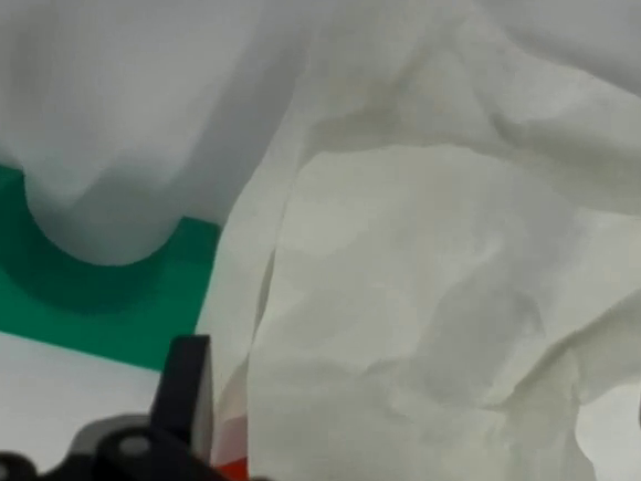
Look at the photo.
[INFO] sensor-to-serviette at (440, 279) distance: 20.5 centimeters.
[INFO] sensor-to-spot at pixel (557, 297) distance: 20.0 centimeters.
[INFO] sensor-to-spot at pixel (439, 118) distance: 19.9 centimeters.
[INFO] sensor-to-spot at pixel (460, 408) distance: 21.2 centimeters.
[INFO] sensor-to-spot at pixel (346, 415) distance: 21.4 centimeters.
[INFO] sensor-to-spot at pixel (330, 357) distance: 21.5 centimeters.
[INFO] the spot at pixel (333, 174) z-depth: 20.0 centimeters.
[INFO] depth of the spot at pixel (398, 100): 19.7 centimeters.
